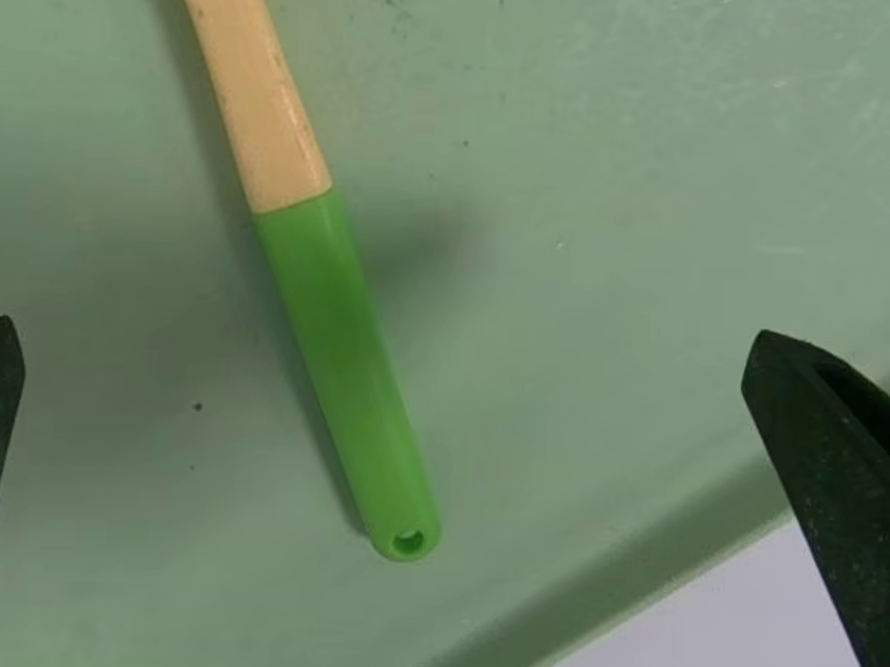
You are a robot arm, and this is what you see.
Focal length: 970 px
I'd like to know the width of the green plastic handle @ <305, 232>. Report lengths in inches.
Best guess: 0.6 inches.
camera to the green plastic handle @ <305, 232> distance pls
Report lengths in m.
0.158 metres from the camera.
